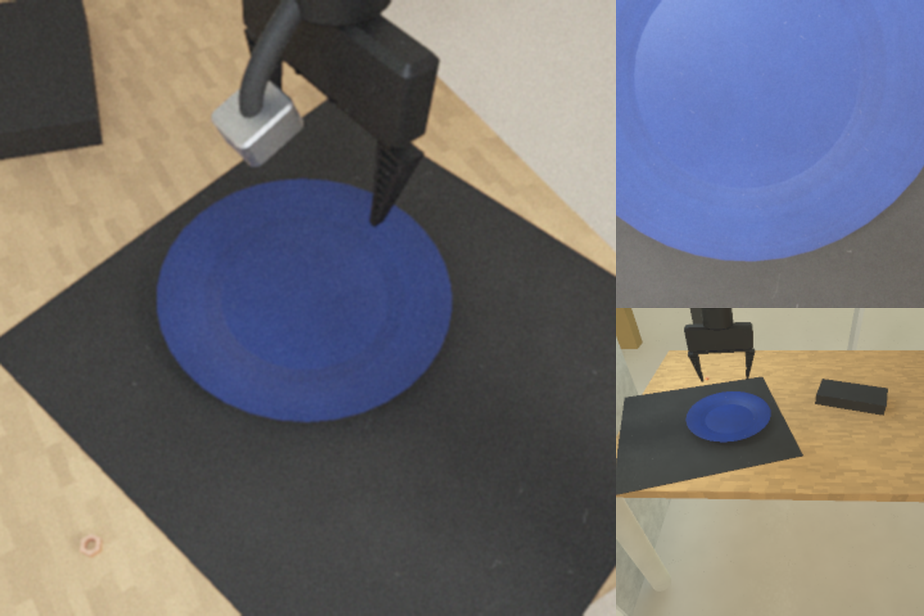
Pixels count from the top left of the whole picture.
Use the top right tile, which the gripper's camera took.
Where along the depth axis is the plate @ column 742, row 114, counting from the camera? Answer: 21.1cm
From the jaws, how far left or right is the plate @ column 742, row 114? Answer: left 0.4cm
